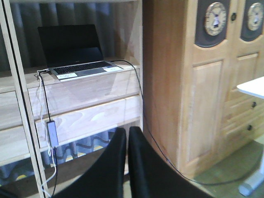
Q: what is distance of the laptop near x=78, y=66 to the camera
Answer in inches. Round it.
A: That's 41 in.
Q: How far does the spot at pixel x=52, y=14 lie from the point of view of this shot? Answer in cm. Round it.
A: Roughly 114 cm from the viewpoint.
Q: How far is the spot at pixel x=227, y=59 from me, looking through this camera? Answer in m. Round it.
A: Somewhere near 1.21 m.
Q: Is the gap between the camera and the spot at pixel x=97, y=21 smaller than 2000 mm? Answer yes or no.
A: yes
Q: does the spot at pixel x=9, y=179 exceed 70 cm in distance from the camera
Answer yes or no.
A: yes
